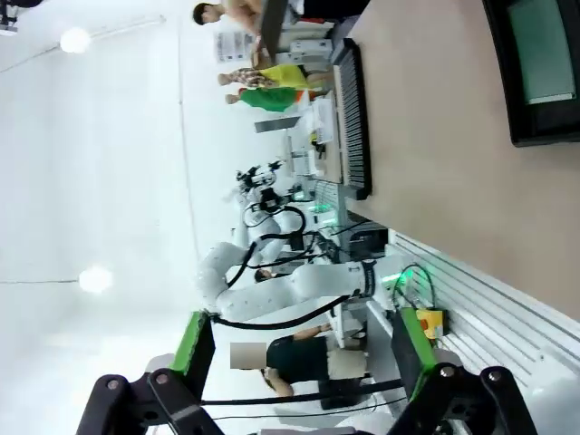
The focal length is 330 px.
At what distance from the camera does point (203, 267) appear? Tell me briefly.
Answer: Looks like 111cm.
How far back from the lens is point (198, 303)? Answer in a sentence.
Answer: It's about 576cm away.
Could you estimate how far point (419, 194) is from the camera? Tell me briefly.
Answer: Looks like 62cm.
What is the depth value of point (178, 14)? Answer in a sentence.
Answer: It's about 452cm away.
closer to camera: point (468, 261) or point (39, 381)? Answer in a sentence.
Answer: Point (468, 261) is closest.
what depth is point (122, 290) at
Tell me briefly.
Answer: About 533cm from the camera.
